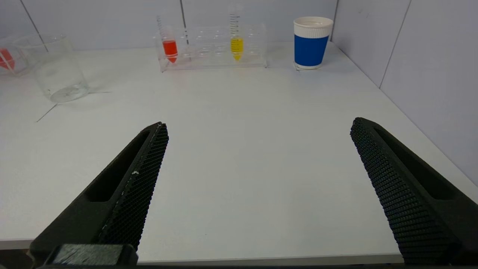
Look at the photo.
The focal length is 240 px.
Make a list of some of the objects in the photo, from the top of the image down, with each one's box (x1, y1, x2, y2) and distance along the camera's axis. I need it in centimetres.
tube with yellow liquid: [229, 6, 243, 61]; 51.6 cm
blue white paper cup: [294, 16, 333, 69]; 46.7 cm
clear test tube rack: [154, 24, 267, 72]; 62.0 cm
tube with red liquid: [161, 26, 178, 63]; 52.0 cm
clear plastic cup: [14, 34, 89, 103]; 41.7 cm

